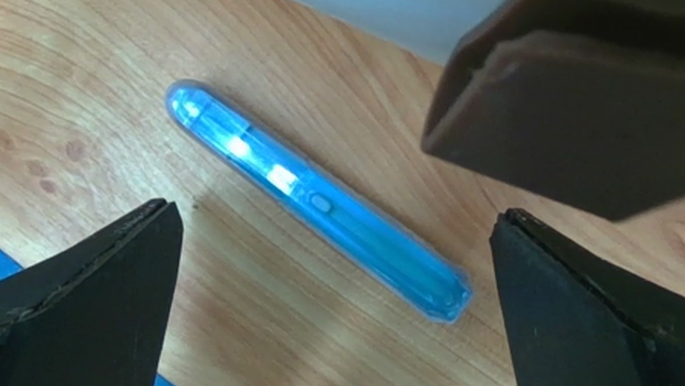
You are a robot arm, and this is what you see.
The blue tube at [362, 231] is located 0.8 cm from the end effector's fingertips.
